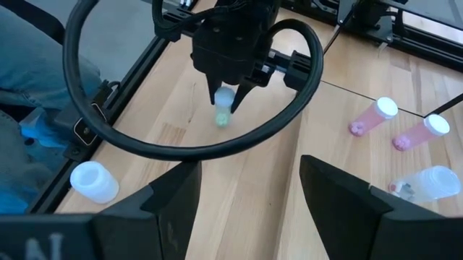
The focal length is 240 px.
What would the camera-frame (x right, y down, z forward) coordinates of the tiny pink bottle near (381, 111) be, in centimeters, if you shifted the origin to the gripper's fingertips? (17.1, -4.0, 17.2)
